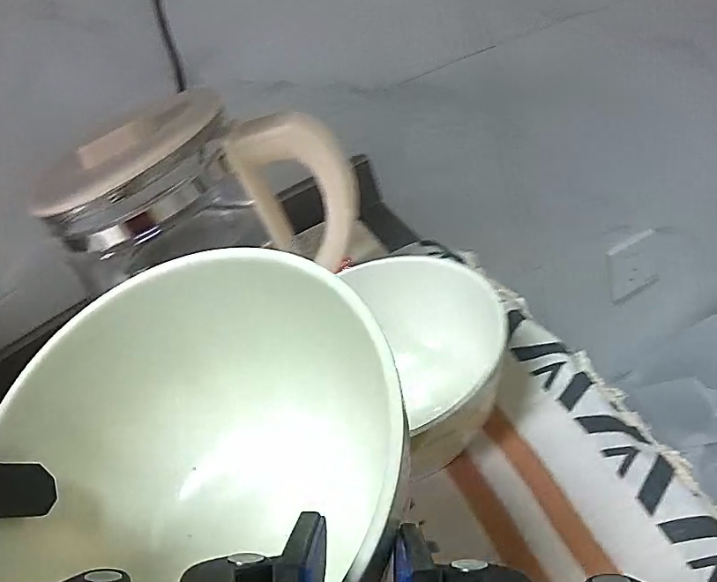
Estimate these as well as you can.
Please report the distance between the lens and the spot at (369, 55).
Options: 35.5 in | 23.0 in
23.0 in
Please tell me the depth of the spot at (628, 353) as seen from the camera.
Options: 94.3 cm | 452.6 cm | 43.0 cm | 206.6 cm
94.3 cm
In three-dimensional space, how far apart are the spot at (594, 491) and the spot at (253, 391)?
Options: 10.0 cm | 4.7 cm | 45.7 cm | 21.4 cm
21.4 cm
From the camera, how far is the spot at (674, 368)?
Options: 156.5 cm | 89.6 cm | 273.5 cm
89.6 cm
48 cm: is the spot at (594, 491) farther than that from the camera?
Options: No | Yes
No
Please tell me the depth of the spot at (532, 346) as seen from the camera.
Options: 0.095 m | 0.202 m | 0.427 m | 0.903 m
0.427 m
